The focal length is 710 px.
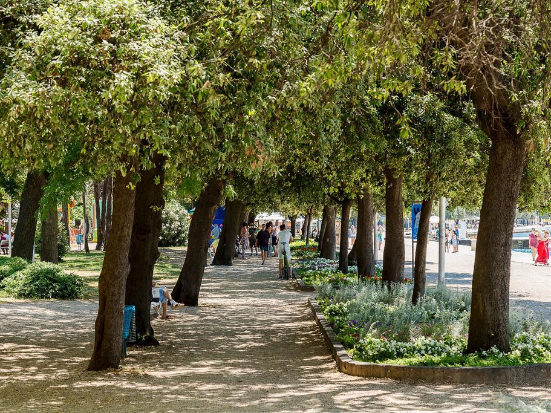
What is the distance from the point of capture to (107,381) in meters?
8.49

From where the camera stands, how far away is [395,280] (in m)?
16.9

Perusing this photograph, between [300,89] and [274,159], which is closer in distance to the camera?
[300,89]

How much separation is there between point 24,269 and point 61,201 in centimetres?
545

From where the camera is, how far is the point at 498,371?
835 centimetres

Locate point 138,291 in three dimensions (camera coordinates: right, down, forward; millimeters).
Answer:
(-2201, 1367, 11428)

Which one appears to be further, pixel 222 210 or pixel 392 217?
pixel 222 210

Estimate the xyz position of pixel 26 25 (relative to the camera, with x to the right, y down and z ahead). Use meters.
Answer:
(-2.93, -2.14, 8.41)

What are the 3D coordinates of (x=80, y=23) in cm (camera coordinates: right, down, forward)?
(-191, -180, 701)

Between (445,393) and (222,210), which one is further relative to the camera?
(222,210)

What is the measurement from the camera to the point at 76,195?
15435 millimetres

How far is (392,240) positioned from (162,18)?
956 centimetres

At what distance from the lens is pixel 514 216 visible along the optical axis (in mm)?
9171

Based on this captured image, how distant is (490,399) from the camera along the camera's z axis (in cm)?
738

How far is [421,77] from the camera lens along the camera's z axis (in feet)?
28.3

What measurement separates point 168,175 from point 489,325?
5908 mm

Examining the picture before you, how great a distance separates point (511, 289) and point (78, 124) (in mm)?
17399

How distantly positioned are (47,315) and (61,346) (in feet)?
12.6

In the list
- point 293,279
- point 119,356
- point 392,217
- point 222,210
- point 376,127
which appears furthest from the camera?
point 222,210

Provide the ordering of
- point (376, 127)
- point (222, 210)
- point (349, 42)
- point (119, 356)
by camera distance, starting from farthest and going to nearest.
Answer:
point (222, 210) → point (376, 127) → point (119, 356) → point (349, 42)

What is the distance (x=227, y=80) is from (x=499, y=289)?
4501mm

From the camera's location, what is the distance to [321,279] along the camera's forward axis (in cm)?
2195

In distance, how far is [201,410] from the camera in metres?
7.08
